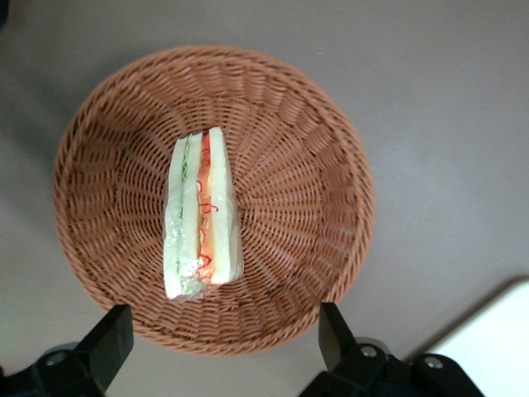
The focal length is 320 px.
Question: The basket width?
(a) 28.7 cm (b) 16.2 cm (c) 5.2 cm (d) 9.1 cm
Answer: (a) 28.7 cm

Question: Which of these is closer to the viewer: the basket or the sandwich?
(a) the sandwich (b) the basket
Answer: (a) the sandwich

